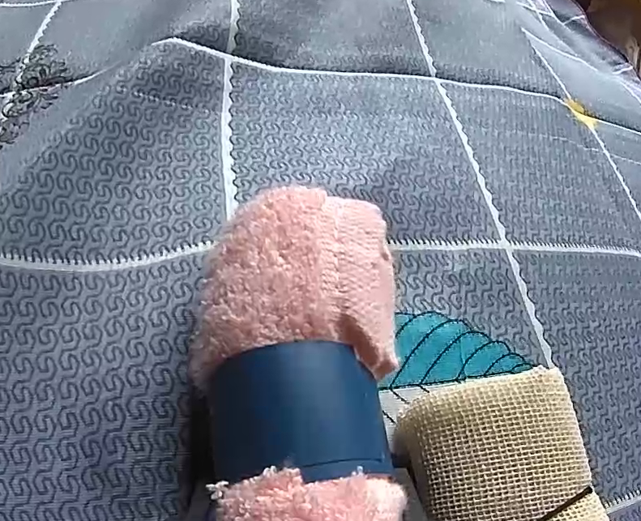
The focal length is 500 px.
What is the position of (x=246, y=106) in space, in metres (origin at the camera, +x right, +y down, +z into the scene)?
(-0.030, -0.066, 0.202)

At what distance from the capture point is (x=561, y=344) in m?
0.167

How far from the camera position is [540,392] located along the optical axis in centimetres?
11.3

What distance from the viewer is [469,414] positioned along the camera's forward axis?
4.50 inches

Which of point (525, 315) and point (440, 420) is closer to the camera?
point (440, 420)

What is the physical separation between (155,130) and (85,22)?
0.107m

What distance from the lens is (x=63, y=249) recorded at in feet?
0.477

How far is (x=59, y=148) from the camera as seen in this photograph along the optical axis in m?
0.169

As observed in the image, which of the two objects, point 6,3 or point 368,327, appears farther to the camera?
point 6,3

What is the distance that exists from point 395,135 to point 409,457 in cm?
13.9

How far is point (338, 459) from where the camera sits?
0.095 meters

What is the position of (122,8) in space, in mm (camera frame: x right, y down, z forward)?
(-103, -142, 231)

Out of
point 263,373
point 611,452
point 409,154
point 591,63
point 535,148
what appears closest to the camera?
point 263,373

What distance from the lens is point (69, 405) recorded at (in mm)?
119

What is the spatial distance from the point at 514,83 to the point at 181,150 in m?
0.192

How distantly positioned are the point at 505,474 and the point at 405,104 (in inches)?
6.80

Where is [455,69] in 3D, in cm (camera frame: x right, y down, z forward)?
(7.3, -10.7, 25.3)

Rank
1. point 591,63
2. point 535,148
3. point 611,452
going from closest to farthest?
point 611,452
point 535,148
point 591,63

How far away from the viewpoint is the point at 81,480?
4.24 inches

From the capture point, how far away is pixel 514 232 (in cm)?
19.5

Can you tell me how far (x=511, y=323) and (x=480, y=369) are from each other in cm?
2.5

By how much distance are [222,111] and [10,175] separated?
3.46 inches

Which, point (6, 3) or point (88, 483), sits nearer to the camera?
point (88, 483)
